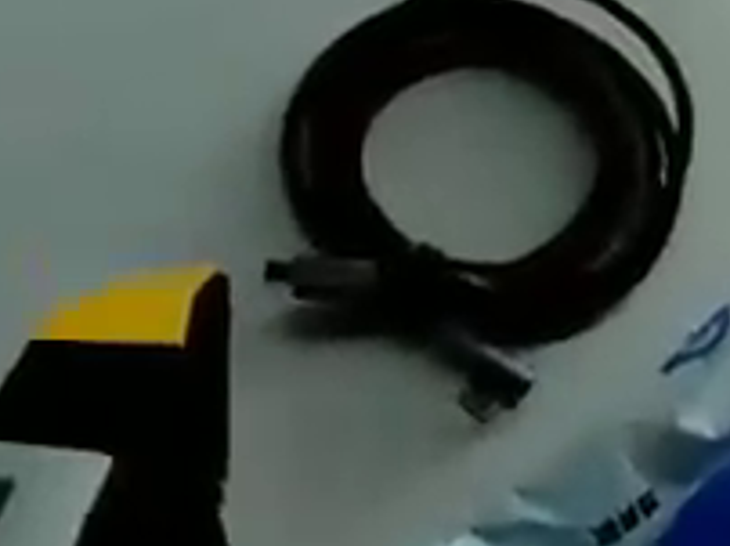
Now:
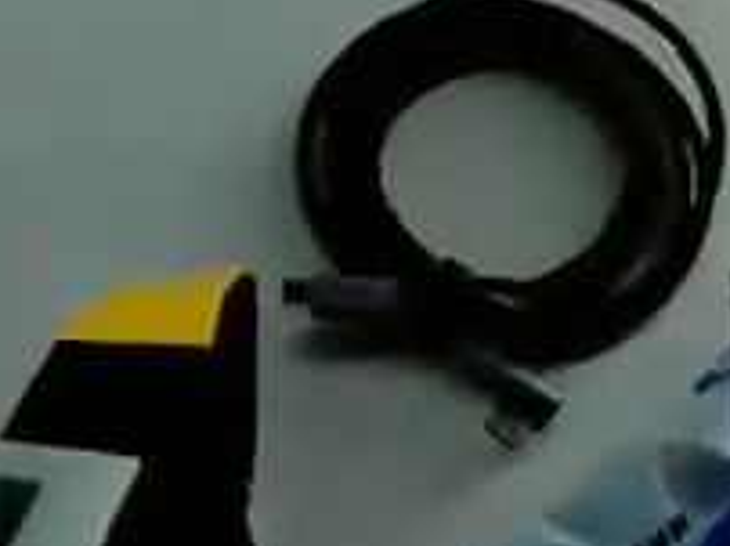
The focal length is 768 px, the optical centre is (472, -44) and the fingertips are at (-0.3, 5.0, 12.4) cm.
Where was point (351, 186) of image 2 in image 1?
[333, 176]
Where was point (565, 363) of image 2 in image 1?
[538, 344]
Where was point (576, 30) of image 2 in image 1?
[554, 28]
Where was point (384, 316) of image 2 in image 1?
[364, 293]
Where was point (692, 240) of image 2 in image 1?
[662, 226]
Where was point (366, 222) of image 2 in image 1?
[348, 209]
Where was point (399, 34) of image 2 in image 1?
[381, 32]
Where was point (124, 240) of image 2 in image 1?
[109, 237]
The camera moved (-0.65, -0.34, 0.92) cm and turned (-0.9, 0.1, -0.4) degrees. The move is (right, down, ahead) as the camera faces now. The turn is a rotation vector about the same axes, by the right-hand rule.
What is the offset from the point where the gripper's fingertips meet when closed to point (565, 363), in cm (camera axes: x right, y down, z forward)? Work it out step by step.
In image 1: (538, 344)
Lens distortion: too large to triangulate
Depth: about 15.7 cm
Right of the camera: about 2.1 cm
Down from the camera: about 9.3 cm
From the fingertips = (right, down, depth) - fingertips = (2.1, 9.3, 15.7) - (-0.3, 5.0, 12.4) = (2.4, 4.3, 3.3) cm
Between the fingers? no
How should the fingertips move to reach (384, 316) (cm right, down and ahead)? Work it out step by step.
In image 1: (364, 293)
Lens distortion: noticeable, but triangulation still works here
Without the rotation = (364, 293) rotated by (0.9, -0.1, 0.4) degrees = (361, 278)
Parallax in y = 278 - 316 = -38 px
Pixels from centre = 278 - (-44) = 322 px
Depth = (focal length * move down - pixels from centre * move ahead) / parallax = (768 * (-0.34) - 322 * 0.92) / (-38) = (-261.12 - 296.24) / (-38) = -557.36 / (-38) = 14.7 cm
Right of the camera: about -1.8 cm
Down from the camera: about 7.5 cm
From the fingertips = (right, down, depth) - fingertips = (-1.8, 7.5, 14.7) - (-0.3, 5.0, 12.4) = (-1.5, 2.5, 2.3) cm
Between the fingers? no
